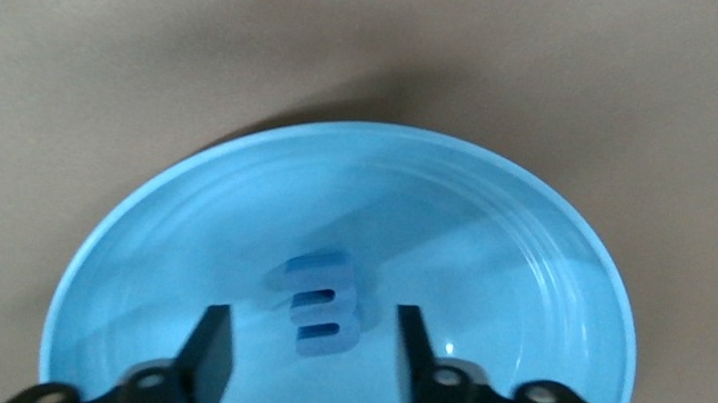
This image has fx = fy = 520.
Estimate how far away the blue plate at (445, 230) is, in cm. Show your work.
Actual size ≈ 17.7 cm
Edge pixels: (59, 285), (623, 285)
Size in pixels = 623 − 59 = 564 px
Distance from the camera = focal length × actual size / size in pixels = 520 × 17.7 / 564 = 16.3 cm
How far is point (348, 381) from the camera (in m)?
0.192
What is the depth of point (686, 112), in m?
0.175
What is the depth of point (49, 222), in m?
0.174
